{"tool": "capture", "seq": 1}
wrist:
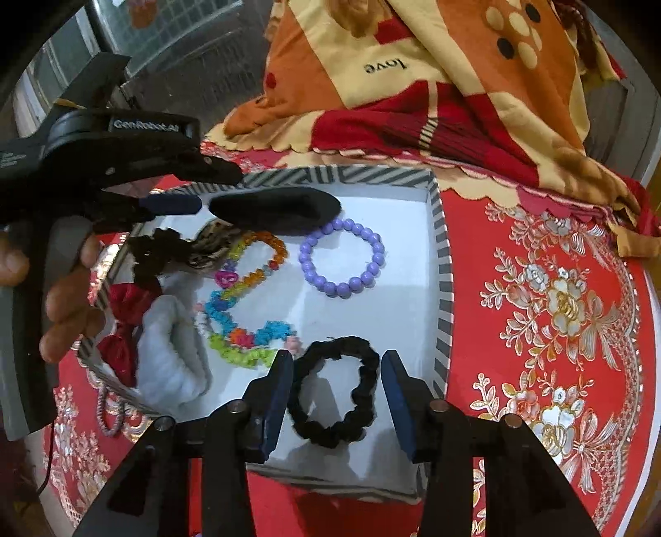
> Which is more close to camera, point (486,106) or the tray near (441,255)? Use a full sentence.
Checking point (486,106) against the tray near (441,255), the one with less depth is the tray near (441,255).
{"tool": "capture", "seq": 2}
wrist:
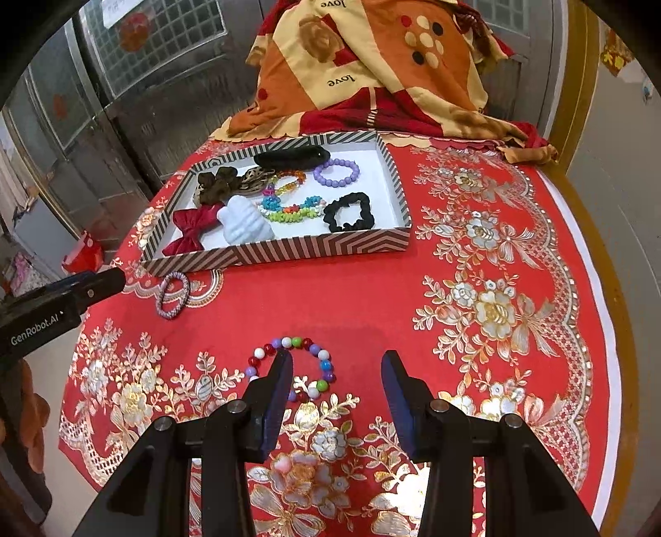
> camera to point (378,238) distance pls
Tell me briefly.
The range from the camera to point (378,238) is 239 millimeters.
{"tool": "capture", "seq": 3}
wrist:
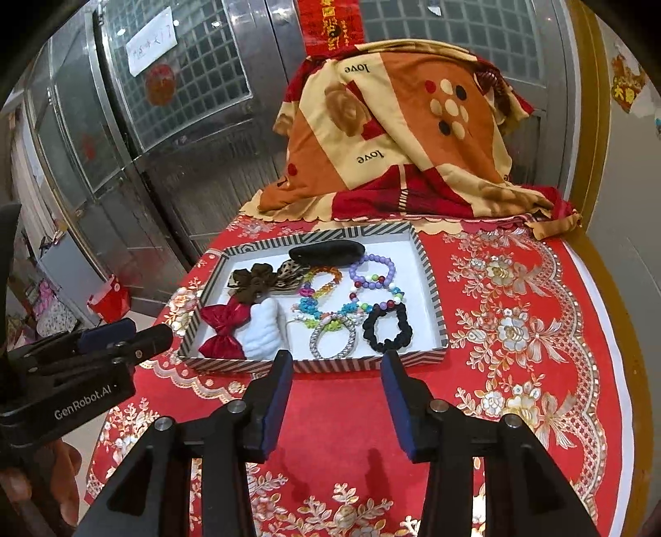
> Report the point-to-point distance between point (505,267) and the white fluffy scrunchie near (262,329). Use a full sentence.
The white fluffy scrunchie near (262,329) lies at a distance from point (505,267) of about 357 millimeters.
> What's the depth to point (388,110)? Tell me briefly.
The depth of point (388,110) is 432 millimeters.
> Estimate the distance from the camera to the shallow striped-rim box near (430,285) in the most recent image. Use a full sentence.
The distance from the camera to the shallow striped-rim box near (430,285) in the most recent image is 300 millimeters.
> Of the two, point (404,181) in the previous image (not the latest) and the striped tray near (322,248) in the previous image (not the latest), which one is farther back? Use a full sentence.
Looking at point (404,181) in the previous image (not the latest) and the striped tray near (322,248) in the previous image (not the latest), the one further back is point (404,181) in the previous image (not the latest).
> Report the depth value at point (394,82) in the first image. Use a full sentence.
Point (394,82) in the first image is at a depth of 243 millimeters.
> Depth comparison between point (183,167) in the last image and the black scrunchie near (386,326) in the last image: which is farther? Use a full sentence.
Of the pair point (183,167) in the last image and the black scrunchie near (386,326) in the last image, the one farther out is point (183,167) in the last image.
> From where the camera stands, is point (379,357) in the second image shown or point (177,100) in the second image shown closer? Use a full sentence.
Point (379,357) in the second image shown and point (177,100) in the second image shown differ in depth, and the closer of them is point (379,357) in the second image shown.
